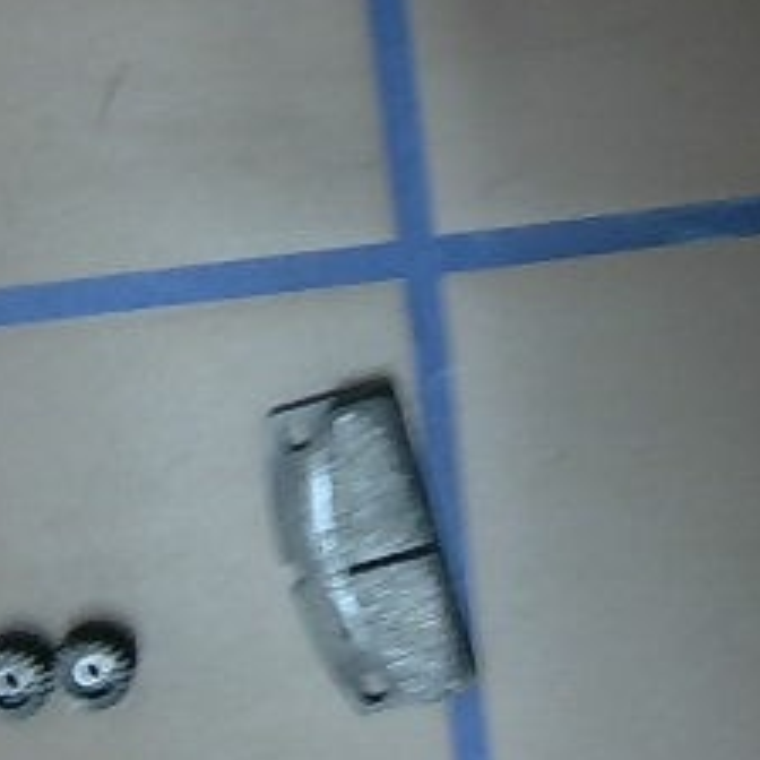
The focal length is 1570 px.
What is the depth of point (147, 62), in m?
0.388
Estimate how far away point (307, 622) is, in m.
0.425
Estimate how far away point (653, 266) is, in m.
0.404
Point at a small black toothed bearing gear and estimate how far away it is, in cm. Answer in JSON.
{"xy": [11, 676], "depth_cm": 42.5}
